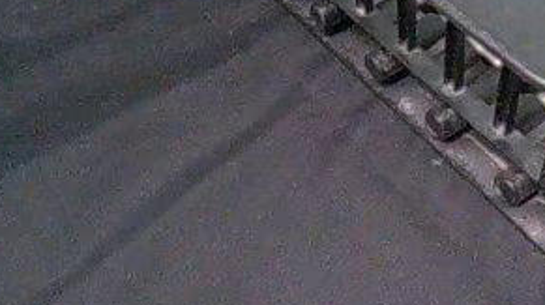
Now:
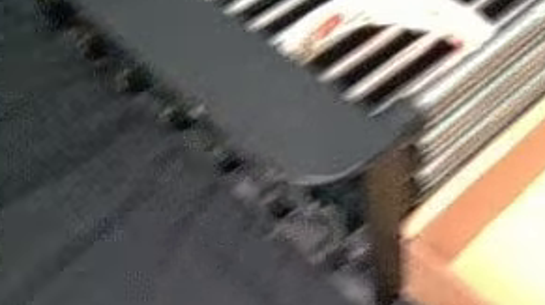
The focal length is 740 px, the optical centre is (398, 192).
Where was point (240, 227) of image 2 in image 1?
[404, 148]
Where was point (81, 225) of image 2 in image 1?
[223, 130]
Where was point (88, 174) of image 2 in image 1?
[231, 75]
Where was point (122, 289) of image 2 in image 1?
[270, 205]
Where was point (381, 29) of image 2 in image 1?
out of view
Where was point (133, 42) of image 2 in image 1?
out of view
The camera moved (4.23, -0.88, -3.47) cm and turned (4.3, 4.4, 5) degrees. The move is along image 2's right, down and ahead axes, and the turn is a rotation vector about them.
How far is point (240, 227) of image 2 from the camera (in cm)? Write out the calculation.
In image 1: (404, 148)
Lens distortion: small
Corrected for the turn = (404, 148) rotated by (-4.3, -4.4, -5) degrees = (346, 206)
Disparity in x = 346 - 240 = 106 px
Pixels from centre = 346 - 398 = -52 px
Depth = (focal length * move right - pixels from centre * move ahead) / disparity = (740 * 4.23 - (-52) * (-3.47)) / 106 = (3130.2 - 180.44) / 106 = 2949.76 / 106 = 27.8 cm
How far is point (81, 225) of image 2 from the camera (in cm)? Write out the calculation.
In image 1: (223, 130)
Lens distortion: small
Corrected for the turn = (223, 130) rotated by (-4.3, -4.4, -5) degrees = (160, 203)
Disparity in x = 160 - 81 = 79 px
Pixels from centre = 160 - 398 = -238 px
Depth = (focal length * move right - pixels from centre * move ahead) / disparity = (740 * 4.23 - (-238) * (-3.47)) / 79 = (3130.2 - 825.86) / 79 = 2304.34 / 79 = 29.2 cm
